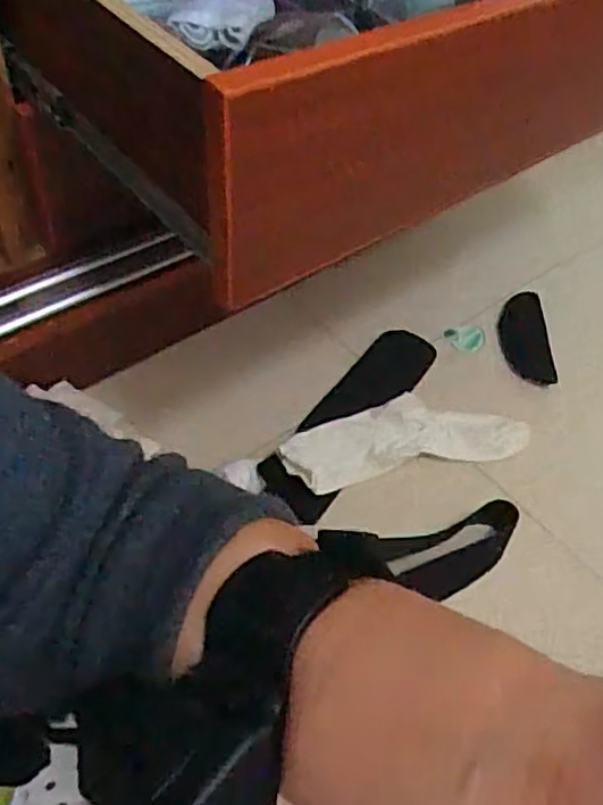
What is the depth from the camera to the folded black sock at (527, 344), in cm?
95.7
